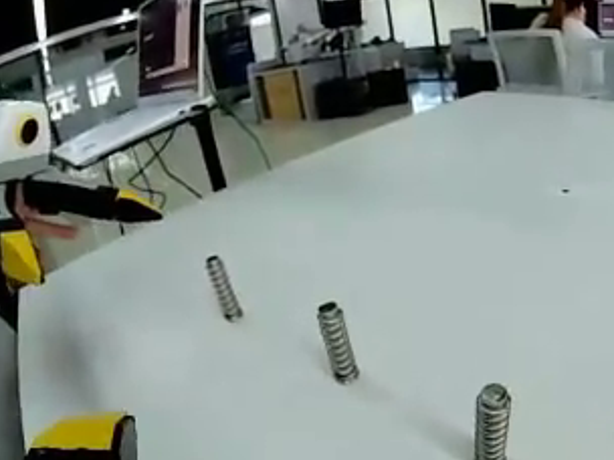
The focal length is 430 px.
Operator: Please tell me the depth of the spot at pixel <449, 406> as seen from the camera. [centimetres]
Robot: About 22 centimetres from the camera.
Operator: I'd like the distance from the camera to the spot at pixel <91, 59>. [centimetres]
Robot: About 487 centimetres from the camera.
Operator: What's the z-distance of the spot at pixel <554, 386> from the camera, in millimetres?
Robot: Depth: 208 millimetres.
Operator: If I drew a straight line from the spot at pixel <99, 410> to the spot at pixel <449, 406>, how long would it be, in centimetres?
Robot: Estimated: 25 centimetres.
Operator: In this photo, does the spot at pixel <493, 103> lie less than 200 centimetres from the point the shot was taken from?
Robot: Yes.
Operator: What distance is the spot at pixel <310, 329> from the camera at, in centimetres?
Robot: Roughly 32 centimetres from the viewpoint.
